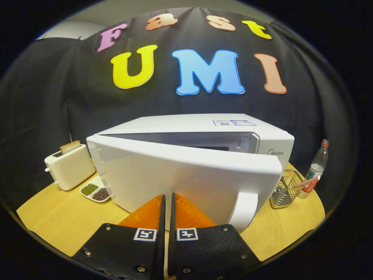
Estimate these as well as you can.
Operator: How far back from the spot at column 116, row 169 is the toaster at column 69, row 168 along the optical axis? Report lengths in cm. No need to be exact. Don't use digits.
Robot: Fifteen centimetres.
Operator: The toaster at column 69, row 168 to the spot at column 241, row 130, how far? Report lengths in cm. No need to be exact. Don't use digits.
Robot: Fifty-seven centimetres.
Operator: camera to the spot at column 106, row 148 distance pls
Report lengths in cm. No need to be exact. Don't use digits.
Robot: Seventeen centimetres.
Operator: Identify the one closer to the camera: the spot at column 224, row 154 or the spot at column 131, row 73.
Robot: The spot at column 224, row 154.
Operator: From the camera's viewpoint, is the spot at column 214, row 189 closer in than the spot at column 113, row 116? (Y/N)
Robot: Y.
Operator: Depth estimate for the spot at column 241, row 130, please. Report lengths in cm. No need to be exact. Don't use digits.
Robot: Eighteen centimetres.
